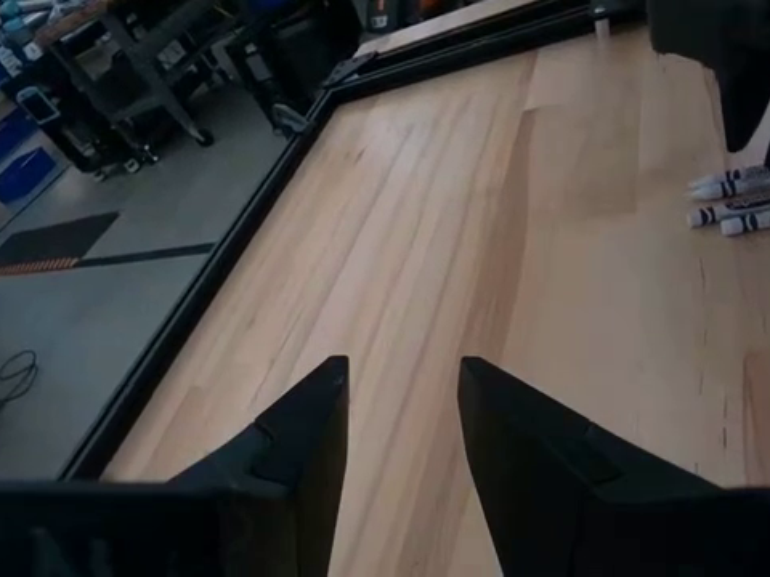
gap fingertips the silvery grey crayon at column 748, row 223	26.1 centimetres
